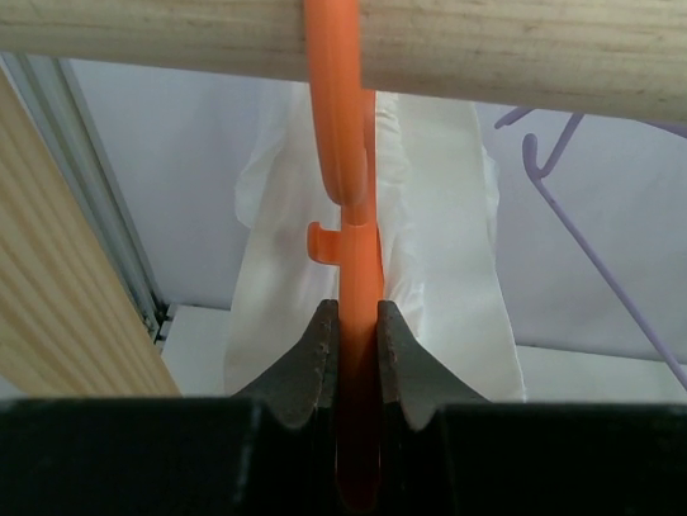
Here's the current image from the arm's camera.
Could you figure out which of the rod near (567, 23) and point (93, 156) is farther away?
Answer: point (93, 156)
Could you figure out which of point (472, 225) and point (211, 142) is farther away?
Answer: point (211, 142)
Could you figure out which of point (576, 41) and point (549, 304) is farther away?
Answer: point (549, 304)
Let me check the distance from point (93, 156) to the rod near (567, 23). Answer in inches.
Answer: 18.6 inches
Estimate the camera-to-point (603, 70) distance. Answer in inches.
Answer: 2.6 inches
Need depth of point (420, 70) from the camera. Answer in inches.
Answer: 2.8 inches
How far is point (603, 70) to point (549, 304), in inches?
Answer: 22.3 inches
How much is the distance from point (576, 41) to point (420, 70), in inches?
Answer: 0.8 inches
